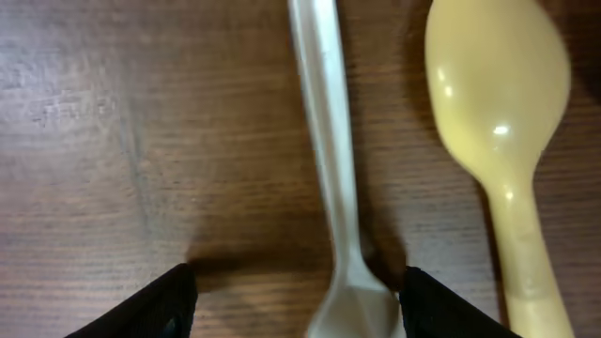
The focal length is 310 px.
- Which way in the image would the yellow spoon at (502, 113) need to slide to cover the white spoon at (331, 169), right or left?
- Left
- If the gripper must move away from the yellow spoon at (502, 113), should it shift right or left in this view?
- Left
